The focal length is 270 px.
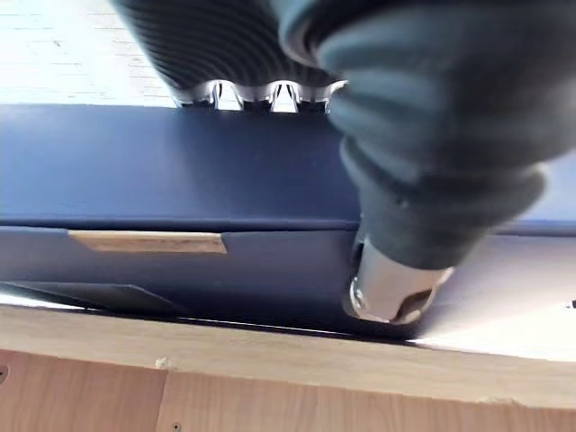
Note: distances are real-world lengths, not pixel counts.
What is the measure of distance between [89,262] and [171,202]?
4.2 centimetres

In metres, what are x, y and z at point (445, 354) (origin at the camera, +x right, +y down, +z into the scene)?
(0.064, 0.056, 0.117)

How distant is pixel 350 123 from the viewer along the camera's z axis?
0.06 meters

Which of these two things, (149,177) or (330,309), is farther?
(330,309)

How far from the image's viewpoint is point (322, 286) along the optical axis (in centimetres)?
10.0

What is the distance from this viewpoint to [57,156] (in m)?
0.09

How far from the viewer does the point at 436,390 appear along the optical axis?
14.3cm

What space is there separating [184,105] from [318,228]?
0.06m

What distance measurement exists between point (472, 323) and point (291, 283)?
0.265 ft

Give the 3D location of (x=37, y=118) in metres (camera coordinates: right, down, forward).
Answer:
(-0.100, -0.040, 0.104)

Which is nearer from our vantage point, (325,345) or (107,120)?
(107,120)

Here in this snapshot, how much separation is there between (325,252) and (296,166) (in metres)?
0.03

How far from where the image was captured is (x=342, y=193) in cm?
7.8

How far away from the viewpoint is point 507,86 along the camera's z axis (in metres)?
0.05

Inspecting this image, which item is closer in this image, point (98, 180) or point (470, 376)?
point (98, 180)

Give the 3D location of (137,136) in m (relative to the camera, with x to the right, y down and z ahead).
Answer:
(-0.052, -0.029, 0.090)

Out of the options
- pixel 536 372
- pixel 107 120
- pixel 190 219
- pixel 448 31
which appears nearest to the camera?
pixel 448 31

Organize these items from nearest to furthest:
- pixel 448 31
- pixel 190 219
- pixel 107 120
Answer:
pixel 448 31, pixel 190 219, pixel 107 120

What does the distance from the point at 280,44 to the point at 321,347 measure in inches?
4.42

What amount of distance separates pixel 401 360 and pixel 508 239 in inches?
2.99

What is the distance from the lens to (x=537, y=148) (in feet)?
0.17

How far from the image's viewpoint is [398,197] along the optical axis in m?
0.07

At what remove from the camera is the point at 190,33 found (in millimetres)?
60
